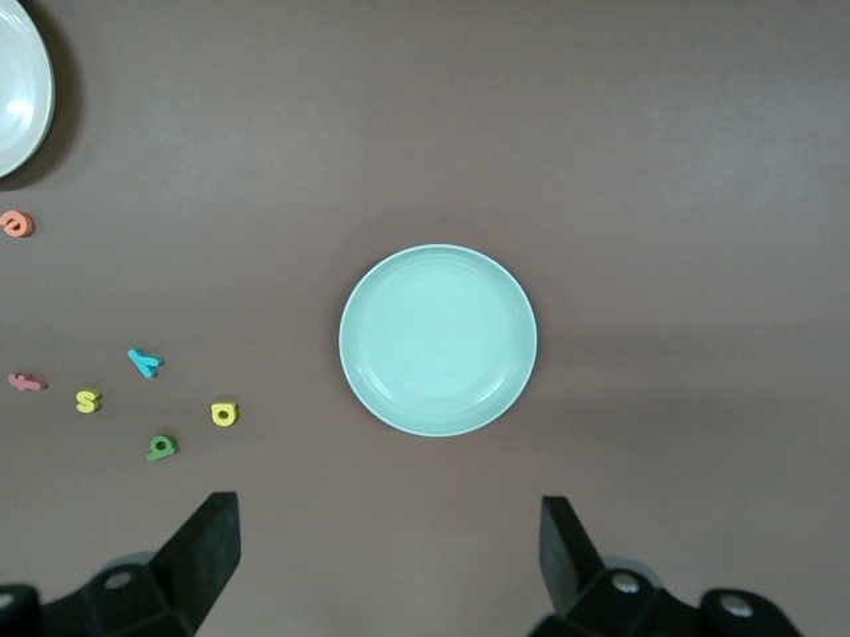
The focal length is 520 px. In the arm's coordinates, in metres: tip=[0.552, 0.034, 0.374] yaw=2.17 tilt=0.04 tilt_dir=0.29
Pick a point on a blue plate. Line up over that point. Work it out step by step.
Blue plate: pixel (438, 331)
Going straight down, the gripper lands at: (418, 322)
Gap right in the picture ≈ 0.021 m
Gap up in the picture ≈ -0.010 m
Picture right, in the arm's axes = (cos(yaw), sin(yaw)) = (cos(2.17), sin(2.17)) = (-0.564, 0.826)
Picture up, in the arm's axes = (-sin(yaw), cos(yaw)) = (-0.826, -0.564)
Move = gap right × picture right + gap up × picture up = 0.021 × (-0.564, 0.826) + (-0.010) × (-0.826, -0.564) = (-0.004, 0.023) m
Target = tip + move = (0.552, 0.034) + (-0.004, 0.023) = (0.548, 0.057) m
Distance to move = √((-0.004)² + 0.023²) = 0.023 m
Lined up before moving (within 0.02 m)? 0.023 ≥ 0.02, so no
